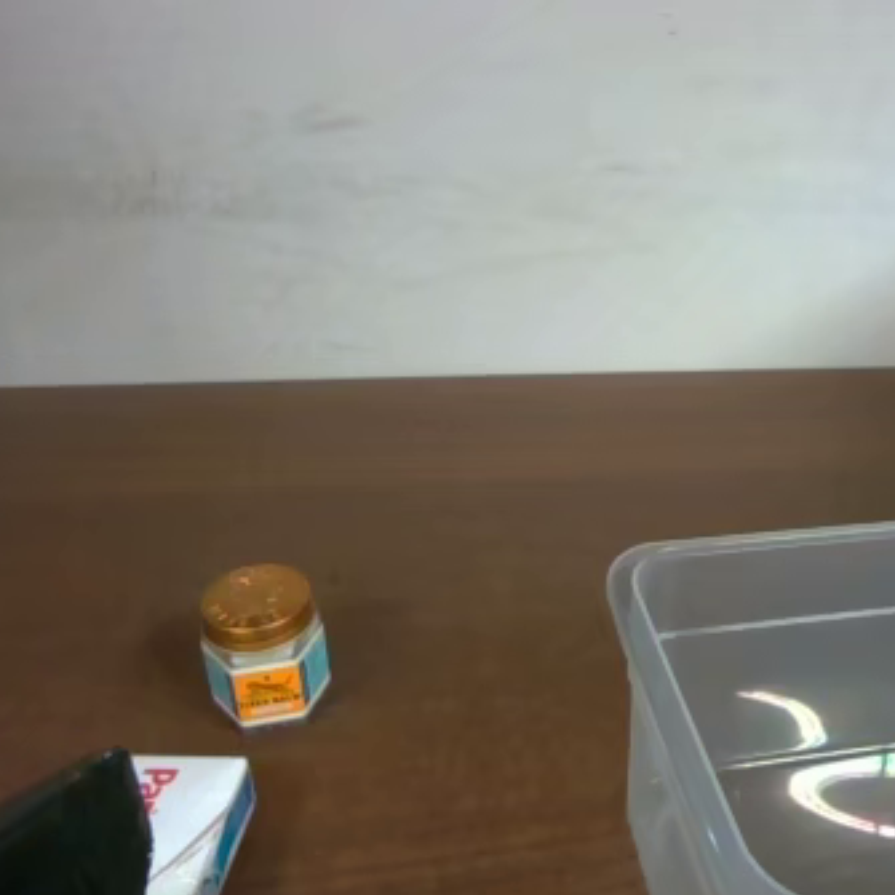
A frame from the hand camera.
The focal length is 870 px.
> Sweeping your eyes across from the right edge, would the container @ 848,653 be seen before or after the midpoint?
Before
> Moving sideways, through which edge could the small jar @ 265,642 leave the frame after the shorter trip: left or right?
Left
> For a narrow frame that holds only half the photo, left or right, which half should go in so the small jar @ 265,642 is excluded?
Right
